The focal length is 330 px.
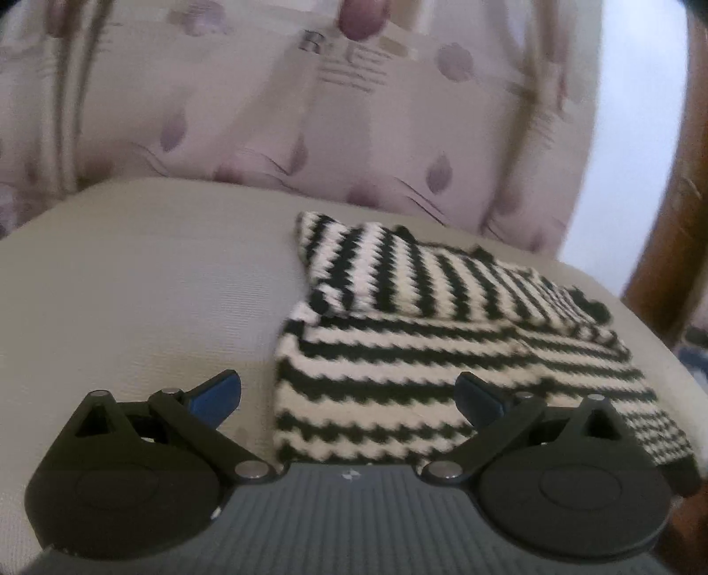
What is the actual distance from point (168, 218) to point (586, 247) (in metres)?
0.886

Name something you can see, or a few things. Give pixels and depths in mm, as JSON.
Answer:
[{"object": "curtain", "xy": [310, 124], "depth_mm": 483}, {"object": "cushion", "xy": [133, 288], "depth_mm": 230}, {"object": "knit", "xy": [398, 354], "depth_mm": 225}]

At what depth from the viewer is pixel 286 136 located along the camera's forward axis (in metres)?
0.493

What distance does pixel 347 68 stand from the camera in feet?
1.394

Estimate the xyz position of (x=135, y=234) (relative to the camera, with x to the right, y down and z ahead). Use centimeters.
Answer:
(-24.6, -6.5, 31.1)

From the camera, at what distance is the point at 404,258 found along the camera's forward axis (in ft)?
1.069

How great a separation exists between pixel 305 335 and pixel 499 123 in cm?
54.8

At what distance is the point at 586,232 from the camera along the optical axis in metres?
0.652

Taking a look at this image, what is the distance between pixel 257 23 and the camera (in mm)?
387

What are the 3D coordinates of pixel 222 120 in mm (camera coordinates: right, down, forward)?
(-218, -290, 472)

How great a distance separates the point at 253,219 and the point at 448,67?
41.6 centimetres

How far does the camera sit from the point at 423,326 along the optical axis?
0.853 feet

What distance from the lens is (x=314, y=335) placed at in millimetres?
221

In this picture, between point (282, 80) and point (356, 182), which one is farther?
point (356, 182)

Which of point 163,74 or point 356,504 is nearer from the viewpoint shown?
point 356,504

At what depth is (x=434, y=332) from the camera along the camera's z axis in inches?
10.12

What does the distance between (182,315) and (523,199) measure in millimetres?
621

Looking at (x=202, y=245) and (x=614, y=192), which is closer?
(x=202, y=245)
